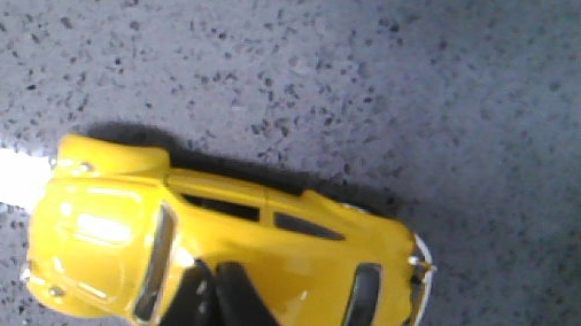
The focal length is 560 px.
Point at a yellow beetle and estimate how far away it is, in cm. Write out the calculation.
Location: (123, 219)
Opposite edges: (33, 212), (425, 304)
Size in the image = √((425 − 33)² + (304 − 212)²) = 403 px
Physical size ≈ 10.6 cm
Distance from the camera = focal length × physical size / size in the image = 560 × 10.6 / 403 = 14.7 cm
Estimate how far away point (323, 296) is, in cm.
13.4
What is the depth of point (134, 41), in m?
0.161
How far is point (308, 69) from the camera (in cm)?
16.2
